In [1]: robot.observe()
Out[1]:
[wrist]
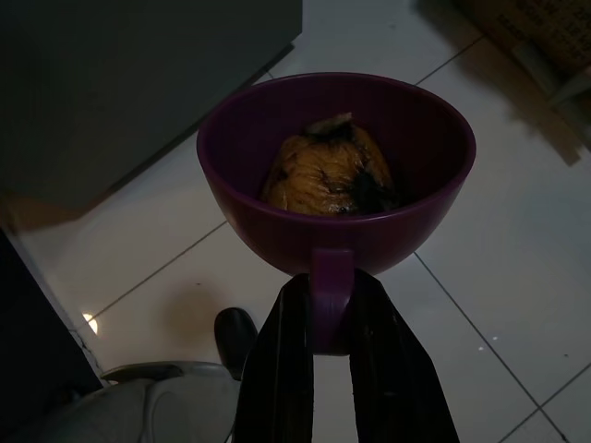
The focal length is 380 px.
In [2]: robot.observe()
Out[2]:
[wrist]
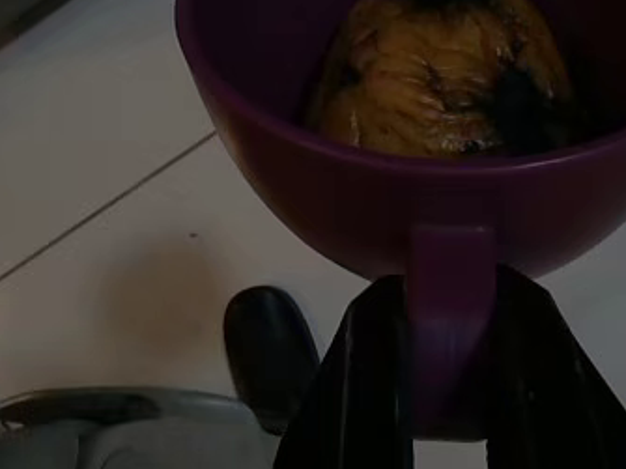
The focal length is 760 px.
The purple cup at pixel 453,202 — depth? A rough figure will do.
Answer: approximately 9 cm
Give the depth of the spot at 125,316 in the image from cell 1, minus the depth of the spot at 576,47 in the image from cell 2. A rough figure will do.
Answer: 48 cm
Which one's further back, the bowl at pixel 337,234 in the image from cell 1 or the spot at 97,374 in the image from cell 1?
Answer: the spot at 97,374 in the image from cell 1
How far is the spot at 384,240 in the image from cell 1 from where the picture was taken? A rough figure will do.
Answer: approximately 10 cm
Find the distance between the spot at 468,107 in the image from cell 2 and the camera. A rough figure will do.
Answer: approximately 13 cm
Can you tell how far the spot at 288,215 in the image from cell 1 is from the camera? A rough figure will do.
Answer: approximately 9 cm
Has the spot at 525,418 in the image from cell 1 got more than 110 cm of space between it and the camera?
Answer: no
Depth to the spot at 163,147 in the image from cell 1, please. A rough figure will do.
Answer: approximately 67 cm
